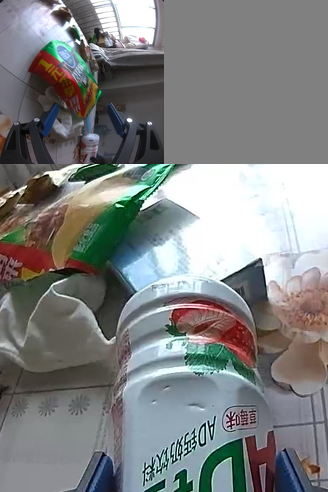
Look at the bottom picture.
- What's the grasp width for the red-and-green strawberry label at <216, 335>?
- 33 millimetres
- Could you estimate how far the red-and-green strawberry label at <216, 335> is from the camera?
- 128 millimetres
